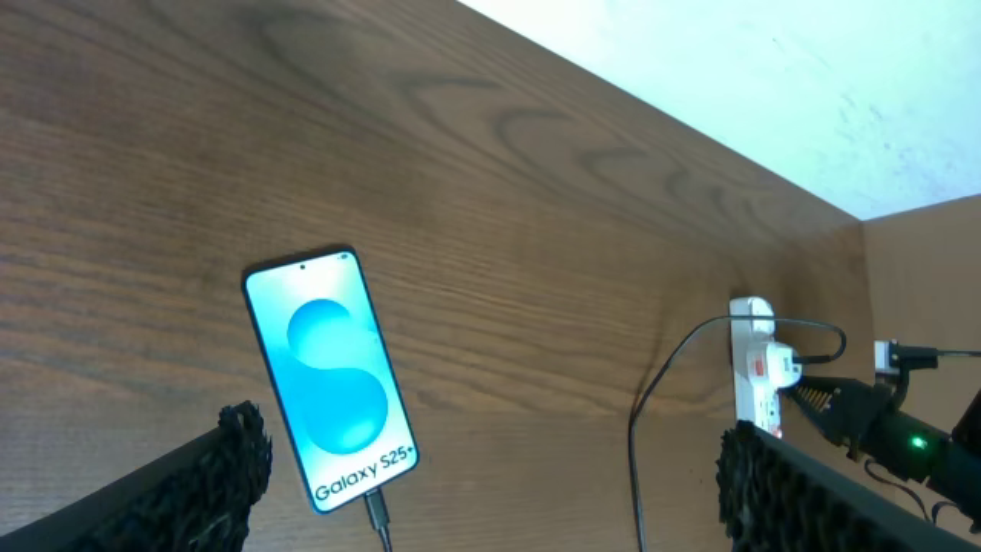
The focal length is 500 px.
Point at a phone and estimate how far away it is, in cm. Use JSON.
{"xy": [318, 331], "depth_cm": 31.9}
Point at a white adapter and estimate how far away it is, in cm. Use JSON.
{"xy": [764, 367], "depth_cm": 54.0}
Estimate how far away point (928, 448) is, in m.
0.468
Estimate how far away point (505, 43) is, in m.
0.461
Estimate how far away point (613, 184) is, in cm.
51.8
